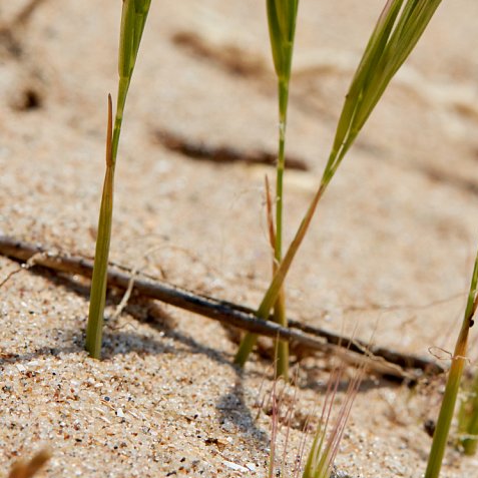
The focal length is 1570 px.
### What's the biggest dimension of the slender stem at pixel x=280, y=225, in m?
Around 0.042 metres, longest side.

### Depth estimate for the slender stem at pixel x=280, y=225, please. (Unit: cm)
The camera is 21.1 centimetres from the slender stem at pixel x=280, y=225.

